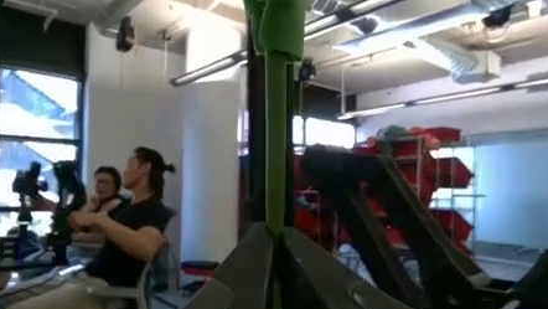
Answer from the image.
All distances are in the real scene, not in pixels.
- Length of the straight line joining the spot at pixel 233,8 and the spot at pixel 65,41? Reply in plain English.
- Straight line: 65.0 inches.
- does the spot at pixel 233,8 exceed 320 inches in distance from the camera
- no
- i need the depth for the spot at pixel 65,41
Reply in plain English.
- That's 146.8 inches.
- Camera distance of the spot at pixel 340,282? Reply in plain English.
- Approximately 2.9 inches.
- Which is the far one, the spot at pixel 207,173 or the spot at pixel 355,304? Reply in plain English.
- The spot at pixel 207,173.
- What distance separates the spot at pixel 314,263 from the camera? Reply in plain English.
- I'd estimate 3.2 inches.
